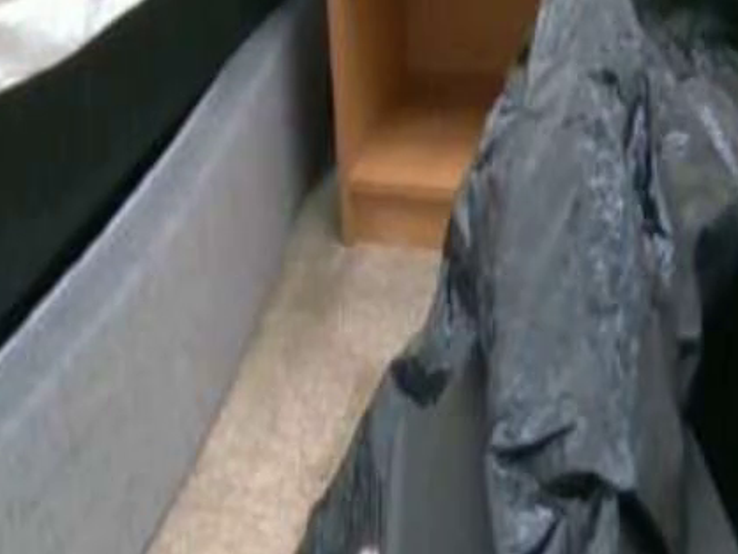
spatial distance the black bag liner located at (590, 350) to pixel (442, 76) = 46.7 inches
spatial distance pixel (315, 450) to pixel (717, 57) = 27.6 inches
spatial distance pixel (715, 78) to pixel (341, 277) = 35.5 inches
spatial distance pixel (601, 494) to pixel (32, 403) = 22.2 inches
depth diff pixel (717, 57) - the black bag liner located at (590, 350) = 1.4 inches
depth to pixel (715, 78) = 5.3 inches
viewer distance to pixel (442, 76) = 49.8 inches
